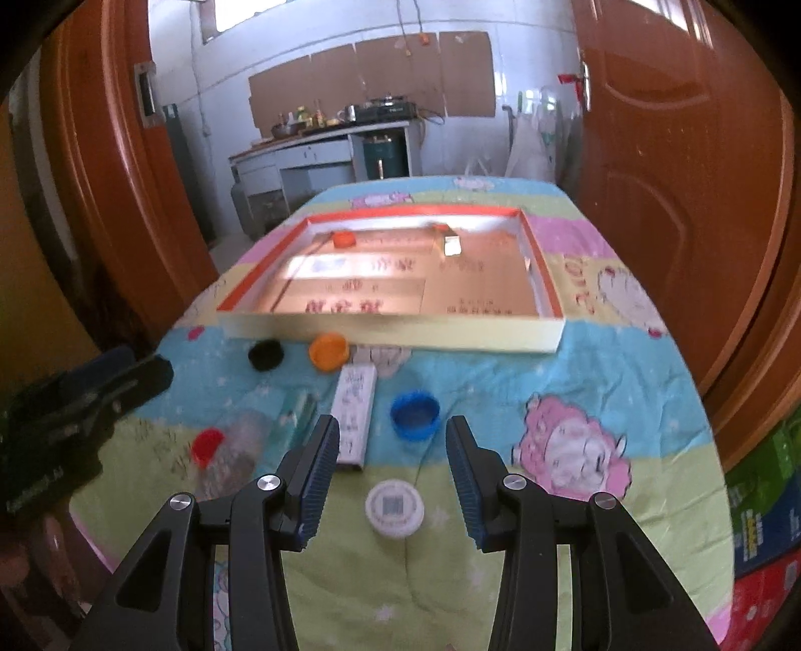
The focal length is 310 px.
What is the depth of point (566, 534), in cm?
6.1
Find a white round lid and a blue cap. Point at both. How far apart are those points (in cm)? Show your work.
White round lid: at (394, 509), depth ≈ 14.0 cm
Blue cap: at (414, 416), depth ≈ 18.6 cm
Difference across the image ≈ 4.0 cm
Depth difference = 18.6 - 14.0 = 4.6 cm
Straight-line distance = √(difference across the image² + depth difference²) = √(4.0² + 4.6²) = 6.1 cm
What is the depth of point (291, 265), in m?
0.358
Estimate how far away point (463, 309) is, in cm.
26.0
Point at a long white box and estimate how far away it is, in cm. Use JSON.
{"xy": [357, 413], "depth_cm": 18.7}
